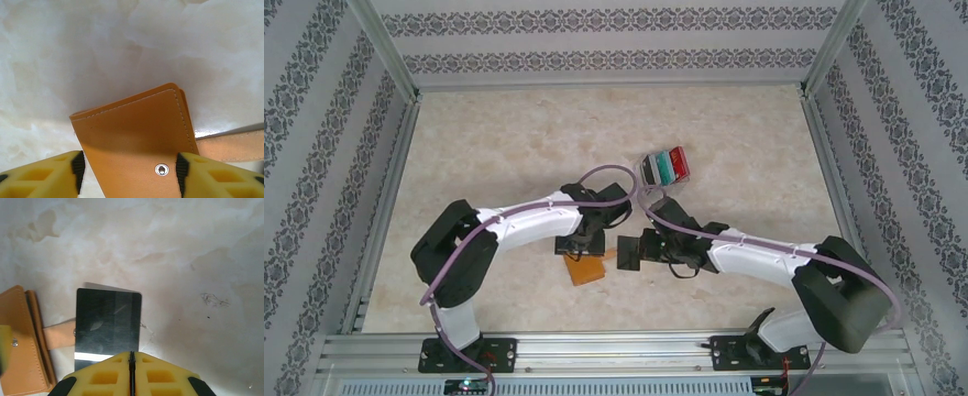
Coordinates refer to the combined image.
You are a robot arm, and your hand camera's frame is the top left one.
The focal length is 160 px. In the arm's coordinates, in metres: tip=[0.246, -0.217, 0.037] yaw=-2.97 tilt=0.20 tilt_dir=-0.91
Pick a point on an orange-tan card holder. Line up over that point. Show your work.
Orange-tan card holder: pixel (136, 132)
Spot straight below the gripper: (132, 150)
Error right in the image ≈ 0.003 m
Error up in the image ≈ 0.013 m
Image right, in the arm's axes = (cos(yaw), sin(yaw)) = (cos(-2.97), sin(-2.97)) = (-0.985, -0.171)
Image up, in the arm's axes = (-sin(yaw), cos(yaw)) = (0.171, -0.985)
Move = error right * image right + error up * image up = 0.003 * (-0.985, -0.171) + 0.013 * (0.171, -0.985) = (-0.001, -0.013) m
New position = tip + move = (0.246, -0.217) + (-0.001, -0.013) = (0.245, -0.230) m
Distance to move = sqrt((-0.001)^2 + (-0.013)^2) = 0.013 m
Lined up before moving (within 0.02 m)? 0.013 < 0.02, so yes
